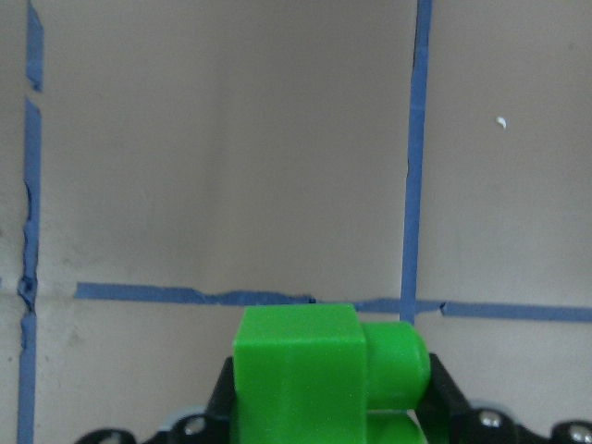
Operator: What's the straight distance from the surface at [176, 306] over to the surface at [511, 279]? Roughly is fine.
Robot: approximately 22 centimeters
Operator: i need the depth for the surface at [511, 279]
Roughly is fine.
Robot: approximately 28 centimeters
Operator: From where this photo was taken, how far away is the surface at [176, 306]? Roughly is fine.
Robot: approximately 27 centimeters
Operator: Can you tell how far the surface at [210, 233] is from the camera? Roughly is fine.
Robot: approximately 27 centimeters
Operator: What's the depth to the surface at [58, 285]? Roughly is fine.
Robot: approximately 27 centimeters
